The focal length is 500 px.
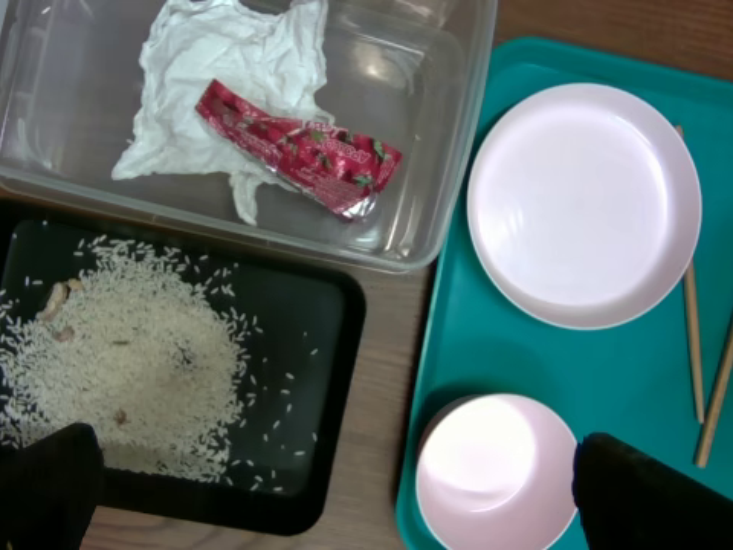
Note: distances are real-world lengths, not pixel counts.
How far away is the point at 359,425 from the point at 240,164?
21.2 centimetres

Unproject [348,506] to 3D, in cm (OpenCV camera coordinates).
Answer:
(-1.4, 17.8, 38.0)

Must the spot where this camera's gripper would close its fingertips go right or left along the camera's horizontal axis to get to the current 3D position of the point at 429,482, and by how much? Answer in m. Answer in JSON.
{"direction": "right", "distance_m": 0.053}

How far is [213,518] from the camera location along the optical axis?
34.5 centimetres

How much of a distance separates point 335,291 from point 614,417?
24.9 centimetres

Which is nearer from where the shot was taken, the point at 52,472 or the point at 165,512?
the point at 52,472

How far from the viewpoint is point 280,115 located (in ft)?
1.10

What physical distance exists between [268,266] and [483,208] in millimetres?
170

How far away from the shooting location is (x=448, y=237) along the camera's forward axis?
38.4 centimetres

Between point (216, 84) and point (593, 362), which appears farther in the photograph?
point (593, 362)

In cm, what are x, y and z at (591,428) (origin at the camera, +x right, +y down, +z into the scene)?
(18.1, 12.4, 40.6)

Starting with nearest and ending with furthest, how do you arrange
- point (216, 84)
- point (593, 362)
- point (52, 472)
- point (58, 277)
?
point (52, 472), point (216, 84), point (58, 277), point (593, 362)

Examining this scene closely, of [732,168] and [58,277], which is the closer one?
[58,277]

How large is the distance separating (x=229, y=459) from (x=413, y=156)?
10.54 inches

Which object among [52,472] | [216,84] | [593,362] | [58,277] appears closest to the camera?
[52,472]

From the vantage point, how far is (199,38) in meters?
0.33

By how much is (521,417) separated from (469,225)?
154mm

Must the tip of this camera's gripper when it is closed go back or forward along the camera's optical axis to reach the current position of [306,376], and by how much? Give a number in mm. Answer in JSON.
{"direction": "forward", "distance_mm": 278}

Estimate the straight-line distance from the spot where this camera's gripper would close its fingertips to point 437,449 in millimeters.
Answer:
300

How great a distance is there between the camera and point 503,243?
0.39 metres

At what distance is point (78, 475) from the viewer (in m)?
0.09

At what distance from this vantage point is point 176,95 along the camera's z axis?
1.067ft

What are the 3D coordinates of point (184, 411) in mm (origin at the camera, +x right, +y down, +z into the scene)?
(-135, 101, 359)

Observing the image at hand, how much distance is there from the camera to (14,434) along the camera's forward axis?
13.49 inches

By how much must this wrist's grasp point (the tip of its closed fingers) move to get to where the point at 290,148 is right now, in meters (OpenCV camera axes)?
(-0.045, -0.118, 0.236)

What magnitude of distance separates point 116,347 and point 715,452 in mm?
485

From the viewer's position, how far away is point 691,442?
41.8 cm
